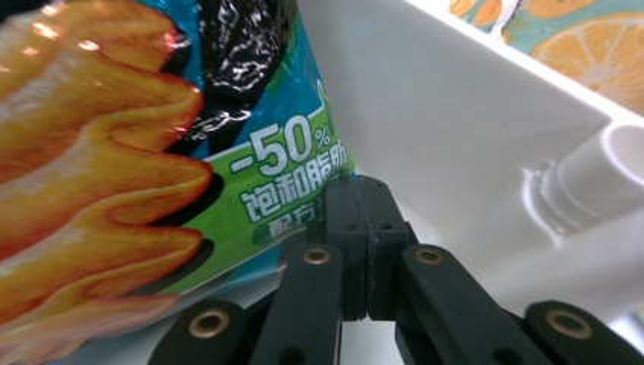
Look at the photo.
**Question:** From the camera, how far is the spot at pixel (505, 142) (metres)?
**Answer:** approximately 0.092 metres

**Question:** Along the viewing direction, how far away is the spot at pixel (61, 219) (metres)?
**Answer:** approximately 0.075 metres

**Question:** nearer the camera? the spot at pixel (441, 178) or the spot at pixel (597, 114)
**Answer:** the spot at pixel (597, 114)

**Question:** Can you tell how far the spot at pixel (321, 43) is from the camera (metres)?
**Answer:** approximately 0.119 metres

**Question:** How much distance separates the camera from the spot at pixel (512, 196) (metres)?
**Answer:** approximately 0.094 metres

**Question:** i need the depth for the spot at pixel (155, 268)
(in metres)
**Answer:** approximately 0.089 metres

